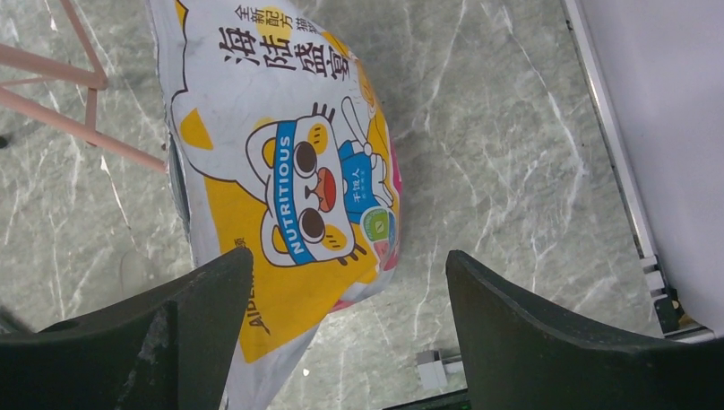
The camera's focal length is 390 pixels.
> What depth would a depth sensor at the camera report for pixel (99, 102)? [centimeters]
approx. 51.3 centimetres
> I'm checking: the bag located at (280, 171) further than 58 centimetres from the camera?
no
> in the picture how much farther away pixel (636, 180) is than pixel (330, 205)
[centimeters]
approx. 14.8 centimetres
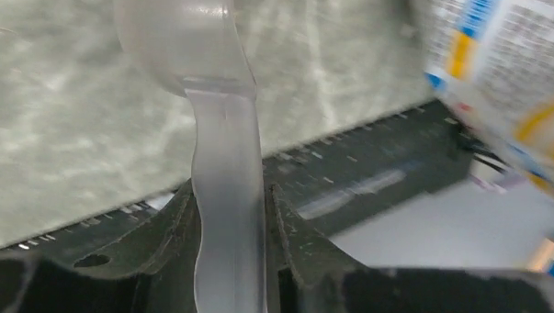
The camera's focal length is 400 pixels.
> What depth would a depth sensor at the camera report for pixel (536, 227)? [centimeters]
approx. 68.3 centimetres
> I'm checking: pixel (194, 286) further than 6 centimetres from the camera?
yes
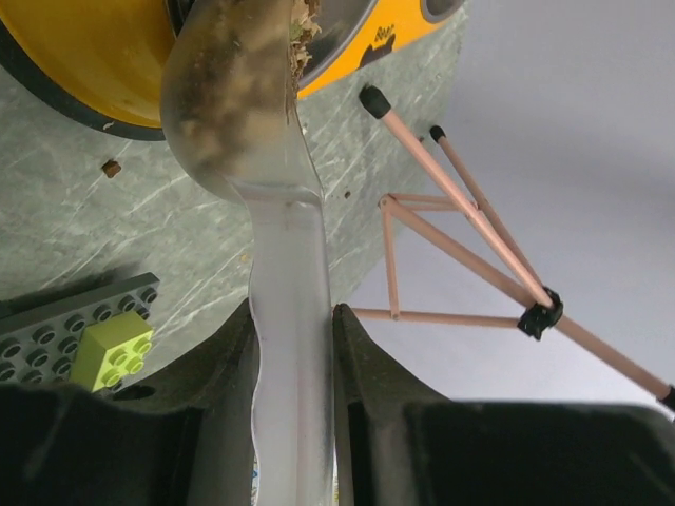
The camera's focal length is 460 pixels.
> What depth would a depth sensor at the camera report for the yellow double dish located at (85, 62)? [centimeters]
approx. 15.9 centimetres
> I'm checking: pixel (550, 148) further than 100 centimetres from the camera?
no
